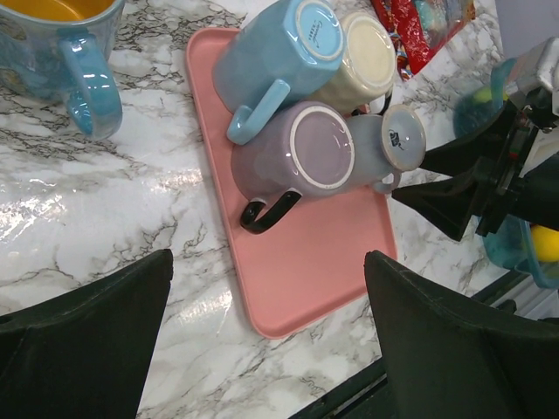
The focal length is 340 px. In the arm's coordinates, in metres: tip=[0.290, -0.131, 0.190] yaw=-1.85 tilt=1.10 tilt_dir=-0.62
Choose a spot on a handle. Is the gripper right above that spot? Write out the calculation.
Handle: pixel (249, 121)
Spot straight below the gripper: (165, 256)
Error right in the picture: about 0.048 m
Error up in the picture: about 0.109 m
Picture right, in the arm's axes = (cos(yaw), sin(yaw)) = (cos(-1.85), sin(-1.85)) = (-0.276, -0.961)
Picture up, in the arm's axes = (-sin(yaw), cos(yaw)) = (0.961, -0.276)
Move = error right * picture right + error up * picture up = 0.048 * (-0.276, -0.961) + 0.109 * (0.961, -0.276) = (0.092, -0.076) m
New position = tip + move = (0.290, -0.131) + (0.092, -0.076) = (0.382, -0.207) m
Length of the move = sqrt(0.092^2 + (-0.076)^2) = 0.119 m
Lined up (within 0.02 m)? 0.119 >= 0.02, so no
